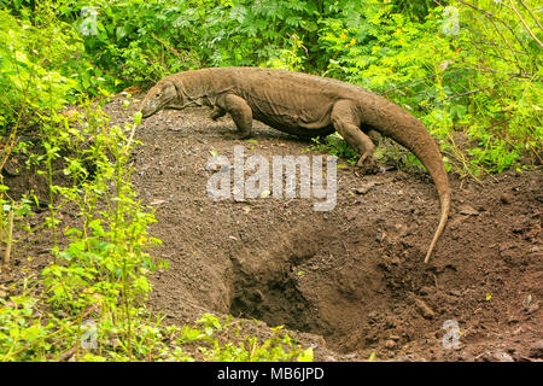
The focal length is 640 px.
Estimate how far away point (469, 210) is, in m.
5.43
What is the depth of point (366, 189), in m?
6.01
